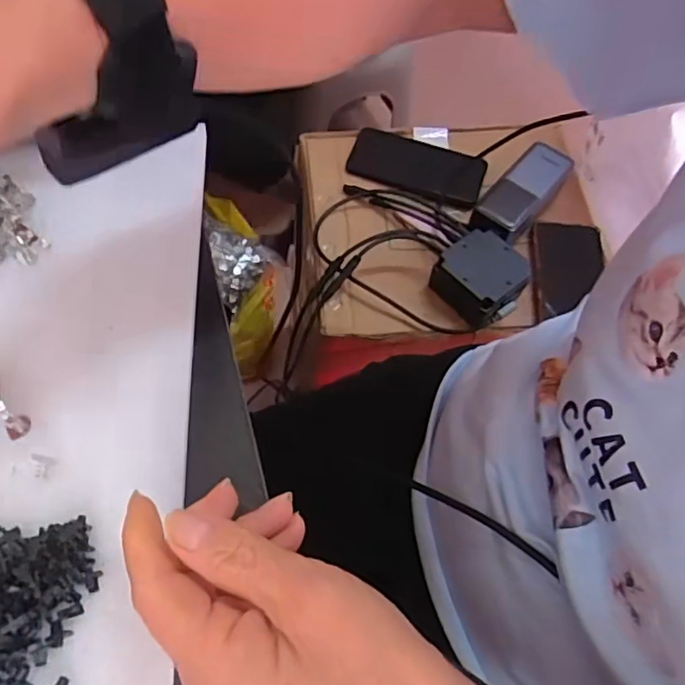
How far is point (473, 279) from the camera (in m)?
0.588
